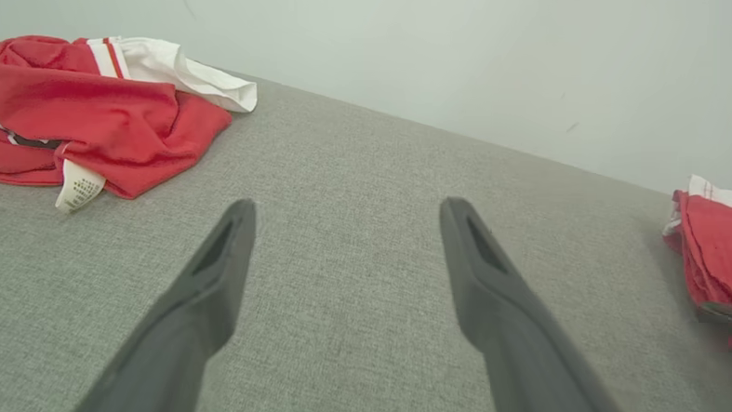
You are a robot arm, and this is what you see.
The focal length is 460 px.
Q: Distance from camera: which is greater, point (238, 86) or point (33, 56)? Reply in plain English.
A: Of point (238, 86) and point (33, 56), the one farther from the camera is point (238, 86).
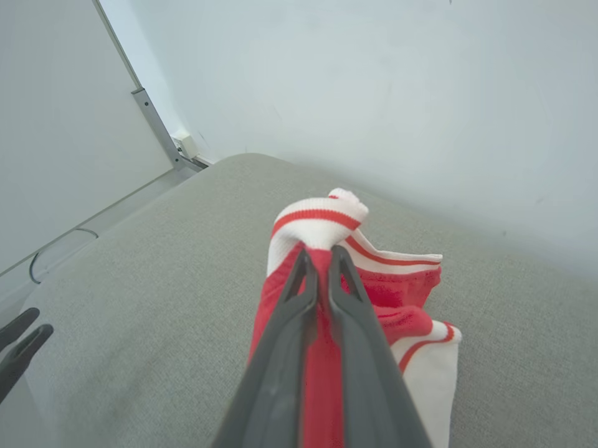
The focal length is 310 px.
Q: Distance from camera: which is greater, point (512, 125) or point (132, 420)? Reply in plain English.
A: Of point (512, 125) and point (132, 420), the one farther from the camera is point (512, 125).
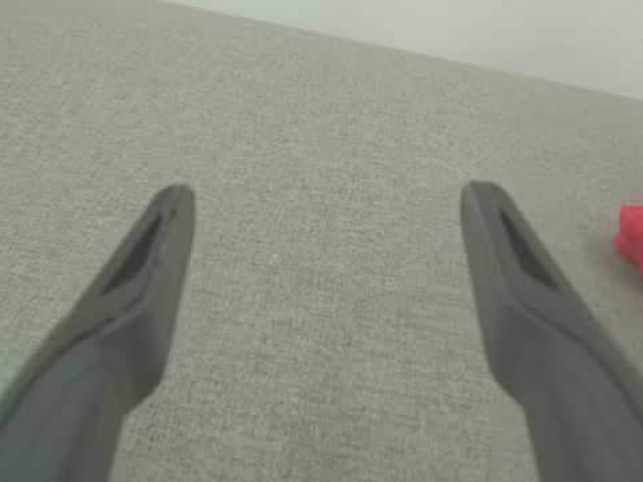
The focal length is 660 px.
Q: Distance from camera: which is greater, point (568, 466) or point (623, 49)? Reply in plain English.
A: Of point (568, 466) and point (623, 49), the one farther from the camera is point (623, 49).
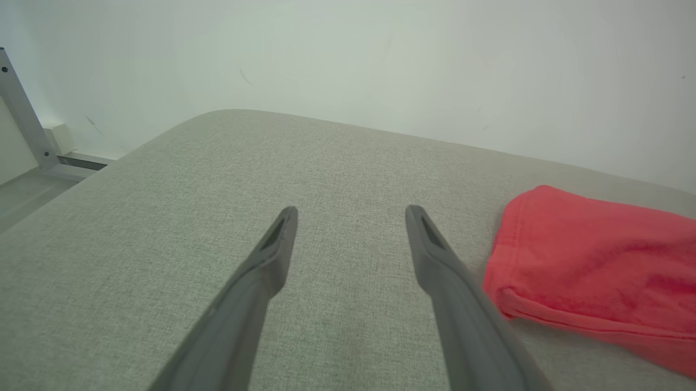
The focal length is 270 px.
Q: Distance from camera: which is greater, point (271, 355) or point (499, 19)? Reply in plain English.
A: Of point (271, 355) and point (499, 19), the one farther from the camera is point (499, 19).
